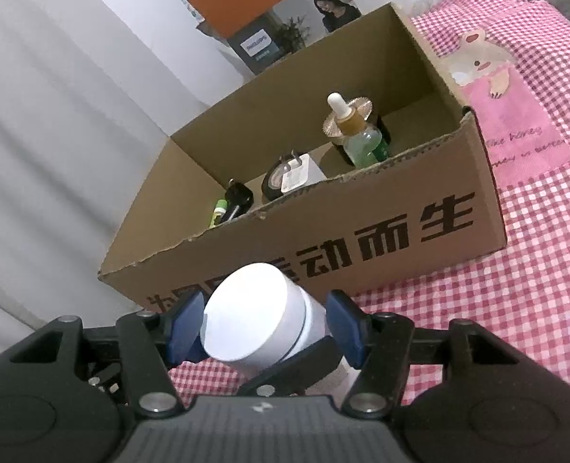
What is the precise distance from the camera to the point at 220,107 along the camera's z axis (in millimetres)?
399

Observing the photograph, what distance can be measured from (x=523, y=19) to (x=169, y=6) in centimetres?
164.5

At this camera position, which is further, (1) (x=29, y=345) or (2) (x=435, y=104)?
(2) (x=435, y=104)

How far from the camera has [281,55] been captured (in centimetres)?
113.3

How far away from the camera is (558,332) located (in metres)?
0.16

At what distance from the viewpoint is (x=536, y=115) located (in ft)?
0.80

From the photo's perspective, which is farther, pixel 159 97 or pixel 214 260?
pixel 159 97

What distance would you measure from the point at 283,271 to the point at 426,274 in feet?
0.34

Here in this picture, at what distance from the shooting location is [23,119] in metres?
0.99

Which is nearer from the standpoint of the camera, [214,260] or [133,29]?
[214,260]

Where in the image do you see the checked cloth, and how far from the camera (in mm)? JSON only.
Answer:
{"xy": [544, 304], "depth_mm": 172}

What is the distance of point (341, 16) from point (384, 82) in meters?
0.88

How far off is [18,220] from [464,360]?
1.31 meters

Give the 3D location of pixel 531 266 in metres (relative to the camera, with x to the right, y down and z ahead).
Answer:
(0.162, 0.025, 0.191)

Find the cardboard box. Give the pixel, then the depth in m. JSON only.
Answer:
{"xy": [353, 252], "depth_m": 0.225}

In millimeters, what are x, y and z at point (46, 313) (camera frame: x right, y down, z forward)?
(-799, 286, 978)

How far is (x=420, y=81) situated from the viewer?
13.19 inches

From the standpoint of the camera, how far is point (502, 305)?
0.19 m

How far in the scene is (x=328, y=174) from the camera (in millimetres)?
381
